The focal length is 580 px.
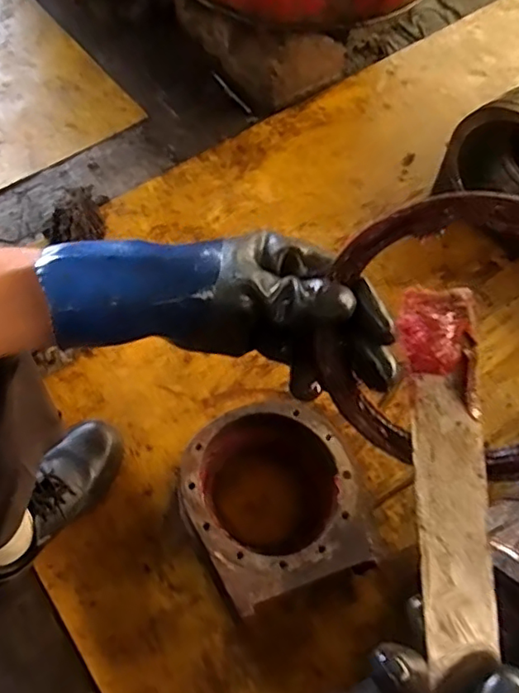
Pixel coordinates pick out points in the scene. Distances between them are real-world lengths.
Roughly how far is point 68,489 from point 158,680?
0.250 m

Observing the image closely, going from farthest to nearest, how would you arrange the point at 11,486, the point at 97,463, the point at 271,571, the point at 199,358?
the point at 199,358 → the point at 97,463 → the point at 271,571 → the point at 11,486

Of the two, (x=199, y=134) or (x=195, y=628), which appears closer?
(x=195, y=628)

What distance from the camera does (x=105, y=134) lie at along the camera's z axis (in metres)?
1.080

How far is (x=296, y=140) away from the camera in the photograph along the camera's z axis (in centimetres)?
112.6

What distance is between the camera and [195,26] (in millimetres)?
1201

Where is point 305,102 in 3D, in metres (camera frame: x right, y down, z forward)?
(0.085, -0.496, 1.178)

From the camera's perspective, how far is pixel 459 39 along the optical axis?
1.299m

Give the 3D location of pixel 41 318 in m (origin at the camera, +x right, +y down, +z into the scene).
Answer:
(-0.143, -0.019, 0.358)

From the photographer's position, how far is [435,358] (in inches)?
11.81

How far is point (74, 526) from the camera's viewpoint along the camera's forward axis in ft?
2.529

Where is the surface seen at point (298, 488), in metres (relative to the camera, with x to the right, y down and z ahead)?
(0.049, 0.204, 0.873)

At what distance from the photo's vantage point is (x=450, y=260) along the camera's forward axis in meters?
1.052

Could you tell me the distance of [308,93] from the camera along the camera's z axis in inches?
46.48

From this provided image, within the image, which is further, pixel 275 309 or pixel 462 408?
pixel 275 309

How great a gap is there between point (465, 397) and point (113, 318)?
0.650 ft

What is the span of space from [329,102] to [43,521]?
94.8cm

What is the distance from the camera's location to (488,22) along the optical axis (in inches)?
52.21

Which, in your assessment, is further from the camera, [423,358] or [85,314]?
[85,314]

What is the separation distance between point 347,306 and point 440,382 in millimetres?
64

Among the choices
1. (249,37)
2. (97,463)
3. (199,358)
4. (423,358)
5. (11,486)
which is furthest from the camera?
(249,37)

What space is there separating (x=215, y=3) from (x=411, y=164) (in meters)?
0.472

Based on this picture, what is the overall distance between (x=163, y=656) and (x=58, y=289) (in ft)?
1.864
